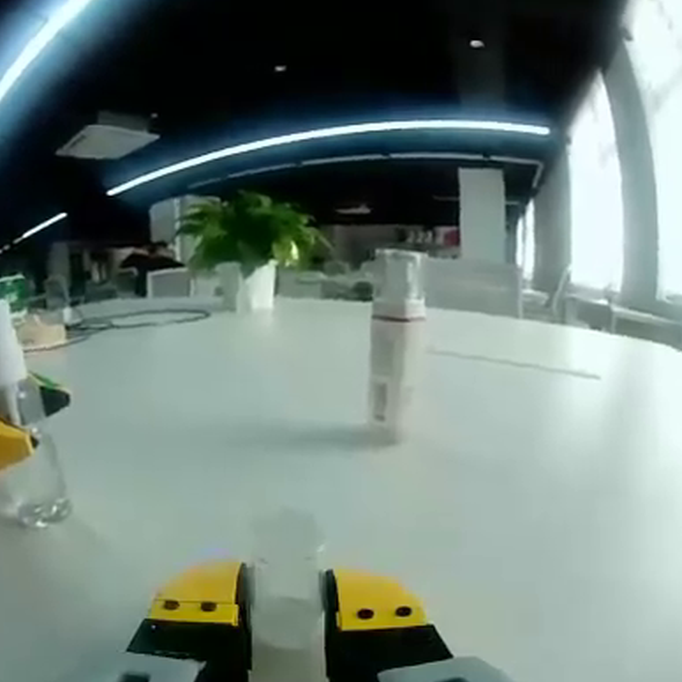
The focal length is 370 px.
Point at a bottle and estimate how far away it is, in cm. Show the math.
Pixel: (397, 307)
Edge pixels: (371, 343), (424, 347)
Apparent span = √((424 - 371)² + (347 - 343)²) = 53 px
Physical span ≈ 3.3 cm
Depth = focal length × physical span / apparent span = 370 × 3.3 / 53 = 23.0 cm
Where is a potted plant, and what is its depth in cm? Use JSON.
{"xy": [247, 233], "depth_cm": 80.0}
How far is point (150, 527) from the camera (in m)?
0.156
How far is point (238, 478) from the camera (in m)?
0.202
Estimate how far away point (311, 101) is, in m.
2.755
